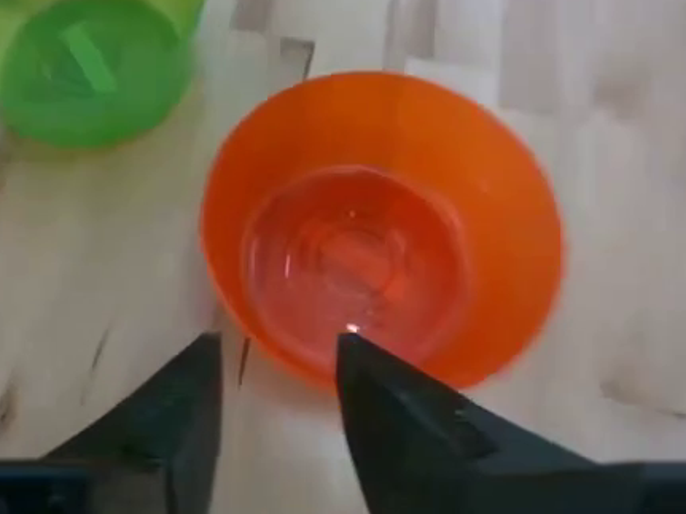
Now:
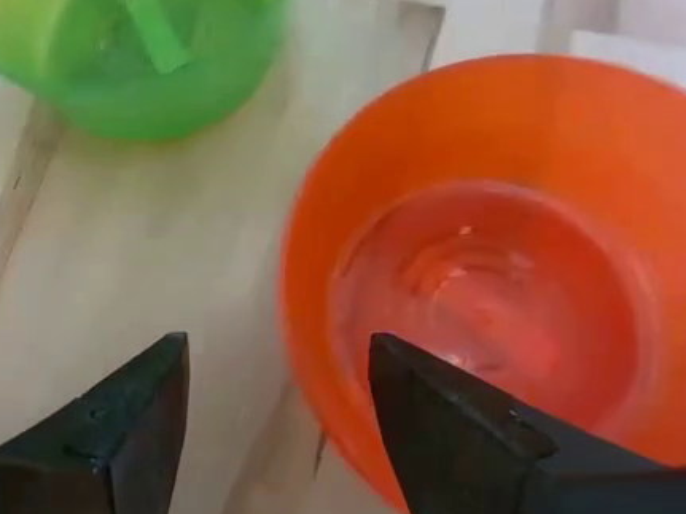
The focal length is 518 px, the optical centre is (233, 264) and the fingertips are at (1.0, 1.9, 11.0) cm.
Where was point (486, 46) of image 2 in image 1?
[346, 70]
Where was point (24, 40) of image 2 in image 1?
out of view
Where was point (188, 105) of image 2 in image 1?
[121, 117]
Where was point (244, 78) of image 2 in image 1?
[164, 97]
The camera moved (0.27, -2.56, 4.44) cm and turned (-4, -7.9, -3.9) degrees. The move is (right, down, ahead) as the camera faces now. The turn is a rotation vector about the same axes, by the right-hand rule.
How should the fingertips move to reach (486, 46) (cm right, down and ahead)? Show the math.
In image 1: (346, 70)
Lens distortion: small
Without the rotation = (346, 70) rotated by (4, 7.9, 3.9) degrees = (444, 29)
Shift in x = 444 - 486 = -42 px
Pixels from centre = 444 - 233 = 211 px
Depth = (focal length * move right - pixels from centre * move ahead) / shift = (518 * 0.27 - 211 * 4.44) / (-42) = (139.86 - 936.84) / (-42) = -796.98 / (-42) = 19.0 cm
Right of the camera ≈ 9.4 cm
Down from the camera ≈ -8.1 cm
From the fingertips = (right, down, depth) - fingertips = (9.4, -8.1, 19.0) - (1.0, 1.9, 11.0) = (8.4, -10.0, 8.0) cm
Between the fingers? no
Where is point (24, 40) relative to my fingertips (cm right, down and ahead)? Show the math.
In image 1: out of view, so can't triangulate
Depth ≈ 18.7 cm
Right of the camera = (x - centre x) * depth / focal length = (24 - 233) * 18.7 / 518 = -7.5 cm
Down from the camera = (y - centre y) * depth / focal length = (40 - 264) * 18.7 / 518 = -8.1 cm
From the fingertips = (right, down, depth) - fingertips = (-7.5, -8.1, 18.7) - (1.0, 1.9, 11.0) = (-8.5, -10.0, 7.7) cm
Between the fingers? no
